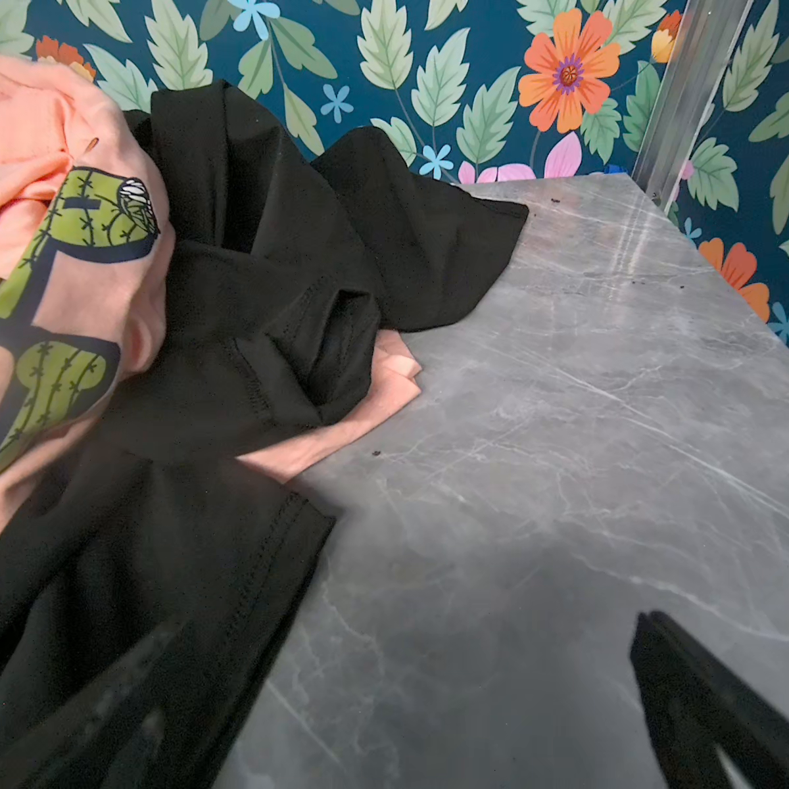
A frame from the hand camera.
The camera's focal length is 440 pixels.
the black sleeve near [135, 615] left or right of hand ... left
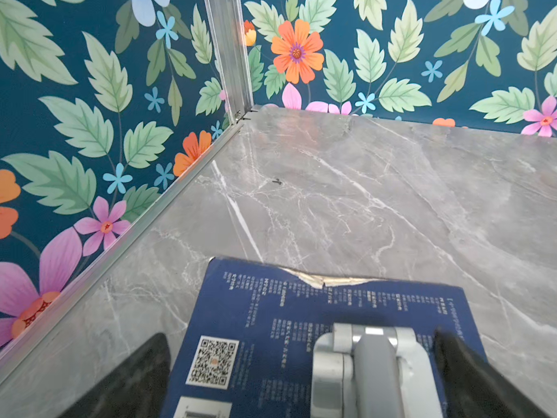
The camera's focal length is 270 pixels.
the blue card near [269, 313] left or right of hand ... left
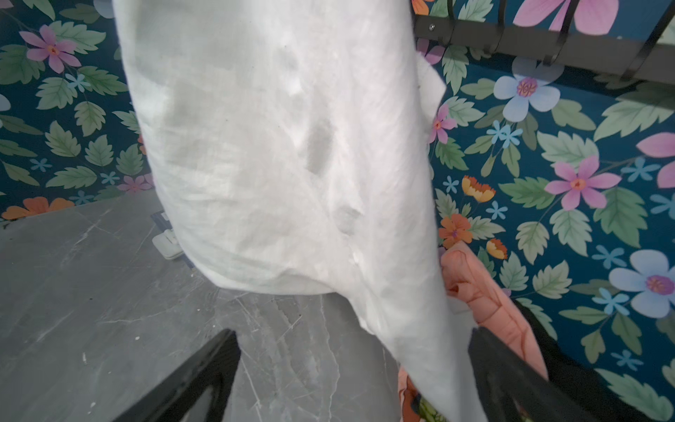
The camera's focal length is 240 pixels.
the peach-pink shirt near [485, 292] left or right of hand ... right
